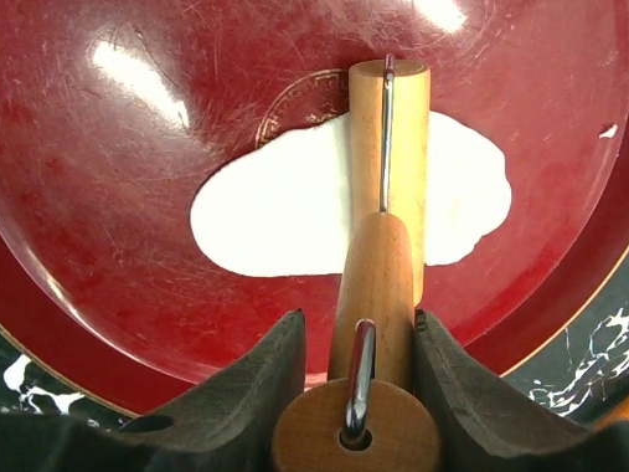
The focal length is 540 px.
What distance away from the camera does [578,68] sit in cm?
23.0

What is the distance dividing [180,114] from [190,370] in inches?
5.13

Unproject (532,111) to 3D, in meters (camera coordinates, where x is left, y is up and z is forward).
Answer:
(-0.099, 0.056, 0.236)

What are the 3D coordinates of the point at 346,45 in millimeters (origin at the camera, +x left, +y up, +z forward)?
(-13, 74, 212)

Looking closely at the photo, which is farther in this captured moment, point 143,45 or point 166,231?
point 166,231

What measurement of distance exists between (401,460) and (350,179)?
0.535 feet

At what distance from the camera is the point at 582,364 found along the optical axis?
0.330m

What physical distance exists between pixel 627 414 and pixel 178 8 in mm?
357

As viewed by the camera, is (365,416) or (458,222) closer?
(365,416)

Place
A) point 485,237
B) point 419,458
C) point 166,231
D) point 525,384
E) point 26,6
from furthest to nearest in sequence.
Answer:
point 525,384 > point 485,237 > point 166,231 > point 26,6 > point 419,458

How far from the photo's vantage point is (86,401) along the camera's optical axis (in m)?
0.279

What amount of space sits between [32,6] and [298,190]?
4.46 inches

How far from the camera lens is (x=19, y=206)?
0.729 feet

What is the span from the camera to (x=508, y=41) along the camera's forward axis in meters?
0.219

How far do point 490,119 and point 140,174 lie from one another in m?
0.151

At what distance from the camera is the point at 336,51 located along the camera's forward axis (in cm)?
21.2

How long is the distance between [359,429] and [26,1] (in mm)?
181

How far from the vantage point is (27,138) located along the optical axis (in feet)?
0.690

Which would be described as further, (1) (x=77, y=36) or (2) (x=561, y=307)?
(2) (x=561, y=307)

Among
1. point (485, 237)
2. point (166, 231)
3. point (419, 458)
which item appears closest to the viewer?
point (419, 458)

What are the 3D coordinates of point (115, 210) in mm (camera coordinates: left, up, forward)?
(81, 10, 230)

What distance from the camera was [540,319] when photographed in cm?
28.0

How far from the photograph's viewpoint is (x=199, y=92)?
212 millimetres
